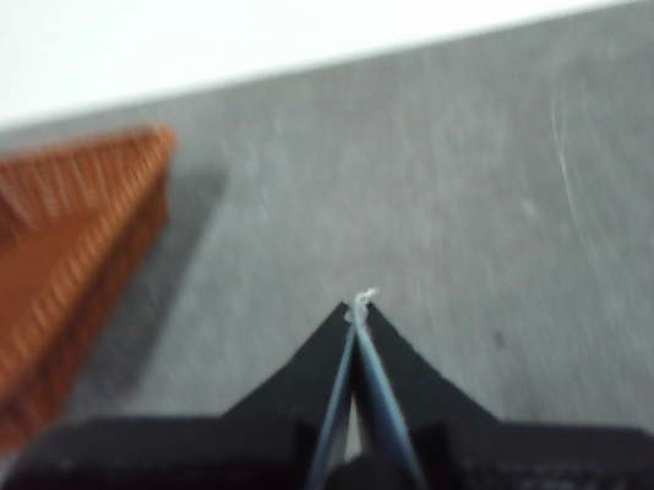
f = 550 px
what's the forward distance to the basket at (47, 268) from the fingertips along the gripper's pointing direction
27.0 centimetres
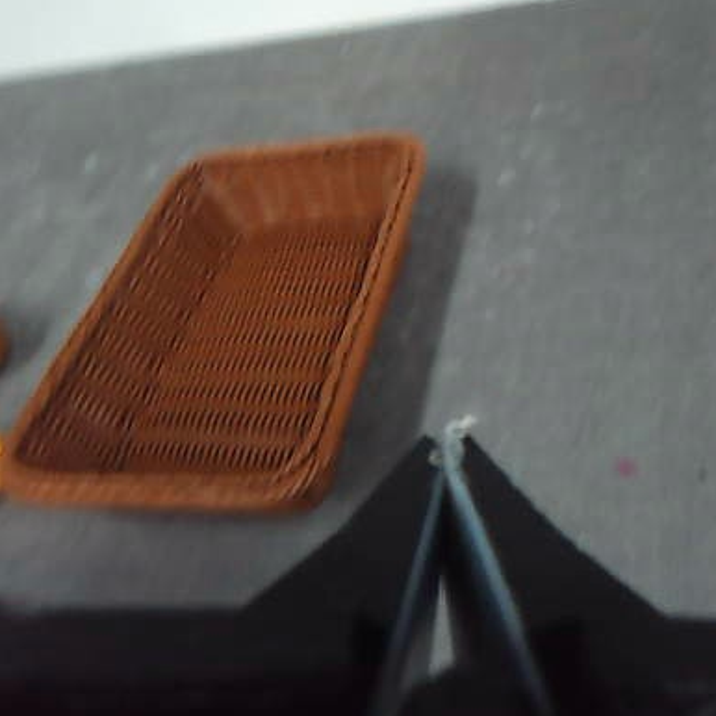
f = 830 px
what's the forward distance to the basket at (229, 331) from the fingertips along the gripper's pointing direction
39.1 centimetres
